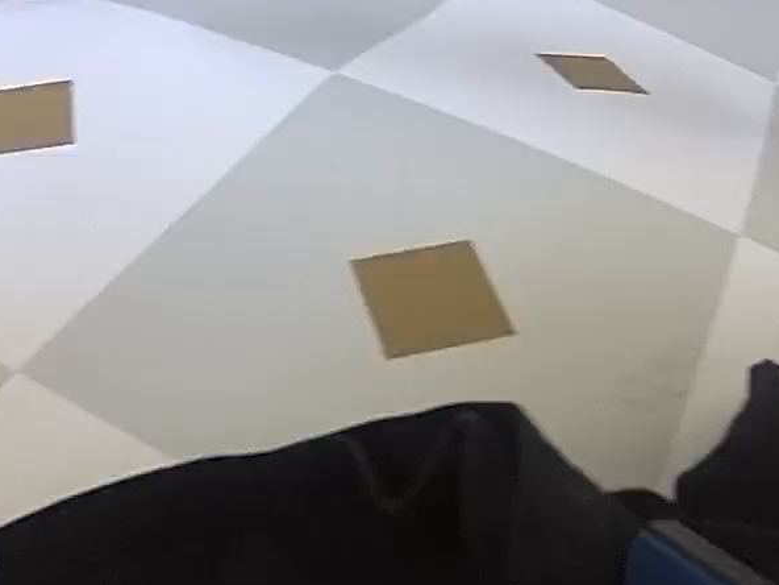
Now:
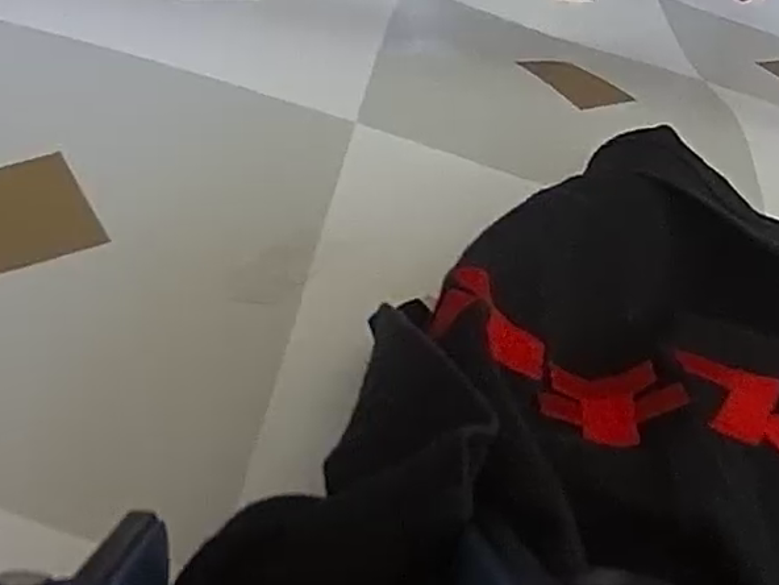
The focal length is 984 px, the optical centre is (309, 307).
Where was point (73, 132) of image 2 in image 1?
[481, 221]
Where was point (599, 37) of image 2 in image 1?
out of view
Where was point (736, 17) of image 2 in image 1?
out of view
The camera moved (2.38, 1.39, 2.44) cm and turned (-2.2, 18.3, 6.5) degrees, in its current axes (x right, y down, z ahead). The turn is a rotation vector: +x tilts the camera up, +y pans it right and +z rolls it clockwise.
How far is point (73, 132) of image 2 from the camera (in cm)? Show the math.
In image 1: (481, 221)
Lens distortion: too large to triangulate
Depth by eye: about 31.1 cm
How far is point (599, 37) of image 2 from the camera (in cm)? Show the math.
In image 1: out of view, so can't triangulate
Depth by eye: about 53.0 cm
